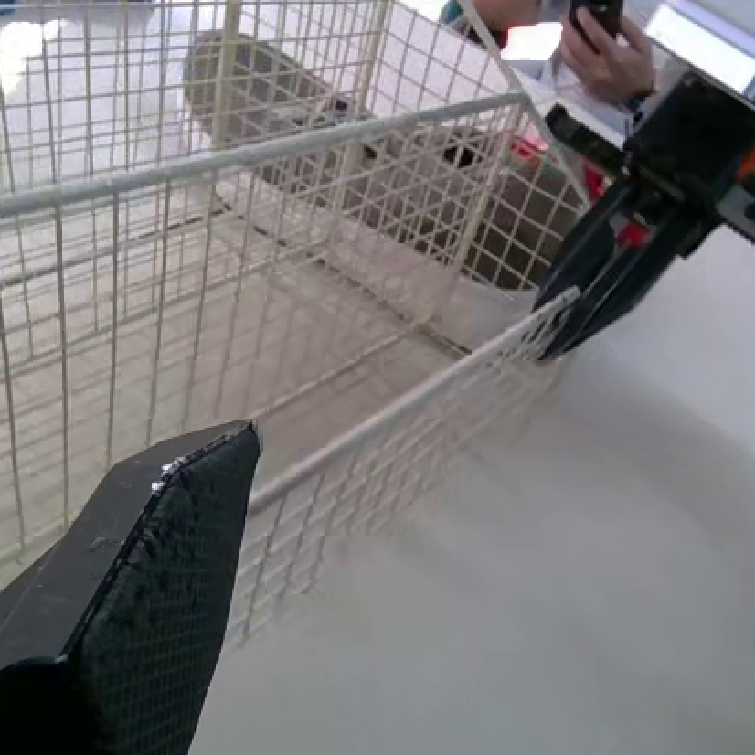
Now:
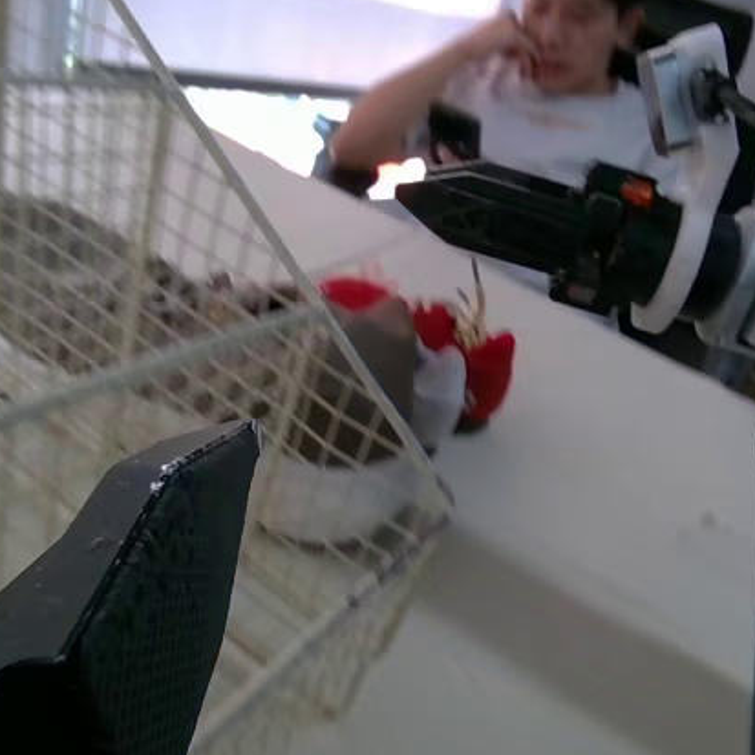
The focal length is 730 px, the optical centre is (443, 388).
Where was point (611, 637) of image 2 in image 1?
[719, 460]
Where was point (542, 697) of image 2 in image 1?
[659, 493]
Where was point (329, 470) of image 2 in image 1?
[498, 287]
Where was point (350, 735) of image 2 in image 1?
[510, 493]
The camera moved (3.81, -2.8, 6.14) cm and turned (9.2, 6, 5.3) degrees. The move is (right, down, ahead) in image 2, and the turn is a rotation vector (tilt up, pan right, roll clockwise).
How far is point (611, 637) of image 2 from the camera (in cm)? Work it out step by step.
Match in image 1: (719, 460)
Lens distortion: small
With the camera's turn undone = (719, 460) rotated by (-9.2, -6, -5.3) degrees = (651, 554)
Disparity in y = 554 - 637 = -83 px
Pixels from centre = 554 - 388 = 166 px
Depth = (focal length * move down - pixels from centre * move ahead) / disparity = (730 * (-2.8) - 166 * 6.14) / (-83) = (-2044 - 1019.24) / (-83) = -3063.24 / (-83) = 36.9 cm
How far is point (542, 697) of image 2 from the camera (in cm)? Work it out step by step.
Match in image 1: (659, 493)
Lens distortion: small
With the camera's turn undone = (659, 493) rotated by (-9.2, -6, -5.3) degrees = (598, 595)
Disparity in y = 595 - 697 = -102 px
Pixels from centre = 595 - 388 = 207 px
Depth = (focal length * move down - pixels from centre * move ahead) / disparity = (730 * (-2.8) - 207 * 6.14) / (-102) = (-2044 - 1270.98) / (-102) = -3314.98 / (-102) = 32.5 cm
